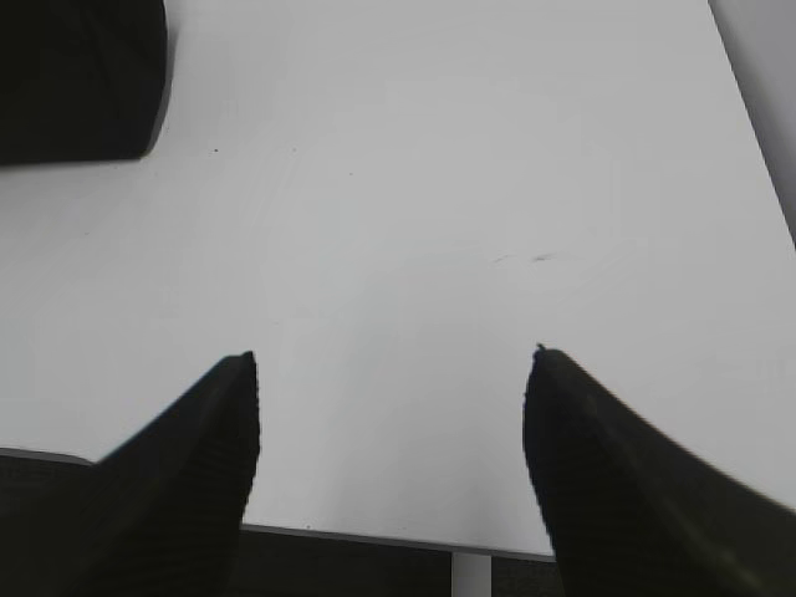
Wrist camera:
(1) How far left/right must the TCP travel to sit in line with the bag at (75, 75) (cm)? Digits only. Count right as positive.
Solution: -19.5
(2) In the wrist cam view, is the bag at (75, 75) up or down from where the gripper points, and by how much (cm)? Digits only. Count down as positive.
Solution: -2.8
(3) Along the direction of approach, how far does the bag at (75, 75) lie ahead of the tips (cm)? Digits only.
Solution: 31.0
